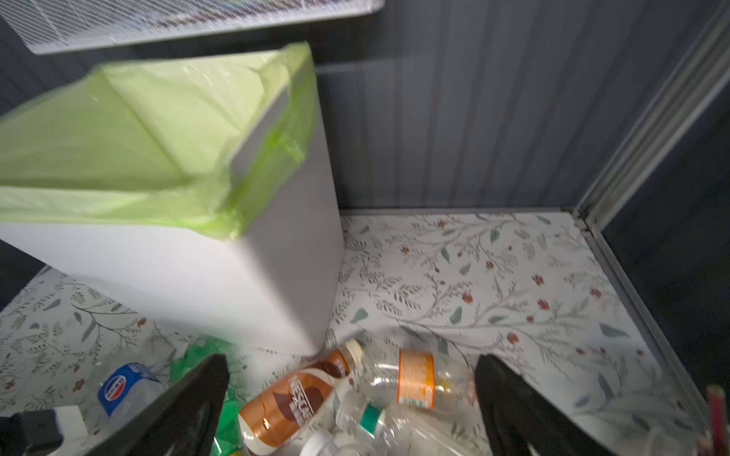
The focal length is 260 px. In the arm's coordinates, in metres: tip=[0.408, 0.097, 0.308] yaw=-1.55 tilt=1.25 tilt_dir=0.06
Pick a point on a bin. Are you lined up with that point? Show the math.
Bin: at (219, 168)
Where the gripper would land if it went straight down: (379, 451)
Gap right in the picture ≈ -0.070 m
Gap up in the picture ≈ 0.093 m
Picture right, in the arm's axes = (cos(yaw), sin(yaw)) = (cos(-1.55), sin(-1.55)) = (0.021, -1.000)
Picture up, in the arm's axes = (-sin(yaw), cos(yaw)) = (1.000, 0.021)
Move = gap right × picture right + gap up × picture up = -0.070 × (0.021, -1.000) + 0.093 × (1.000, 0.021) = (0.092, 0.072) m
Goal = tip + move = (0.408, 0.097) + (0.092, 0.072) = (0.500, 0.169) m
Length of the move = √(0.092² + 0.072²) = 0.117 m
Lined up (within 0.02 m)? 0.117 ≥ 0.02, so no
